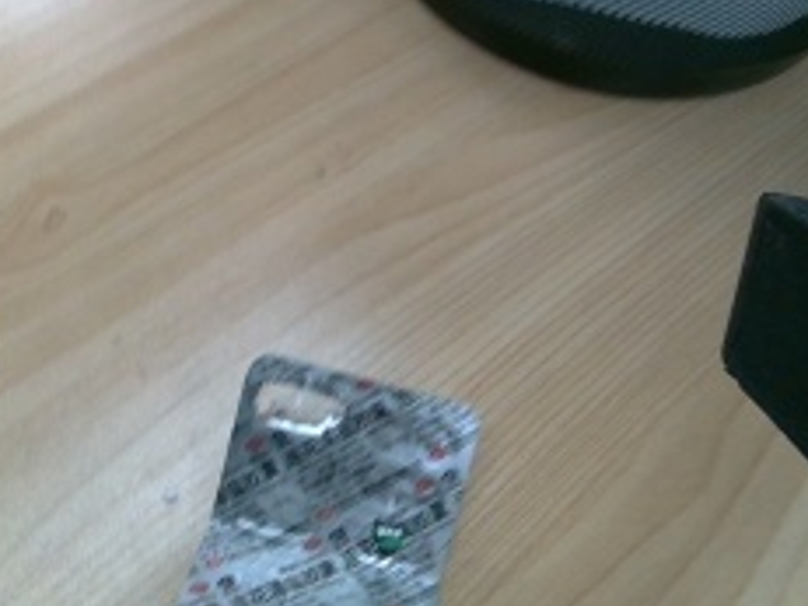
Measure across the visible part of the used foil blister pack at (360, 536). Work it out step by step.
Physical size ≈ 5.8 cm
Endpoints: (217, 500), (447, 559)
Size in pixels = √((447 - 217)² + (559 - 500)²) = 237 px
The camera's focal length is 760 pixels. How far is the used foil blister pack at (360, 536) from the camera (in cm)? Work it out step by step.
Distance from the camera = focal length × physical size / size in pixels = 760 × 5.8 / 237 = 18.6 cm
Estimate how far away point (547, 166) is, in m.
0.25
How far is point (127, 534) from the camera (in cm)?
18.9
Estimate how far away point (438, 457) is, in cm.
18.1
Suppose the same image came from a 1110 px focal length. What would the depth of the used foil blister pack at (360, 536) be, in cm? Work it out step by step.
Distance from the camera = focal length × physical size / size in pixels = 1110 × 5.8 / 237 = 27.2 cm
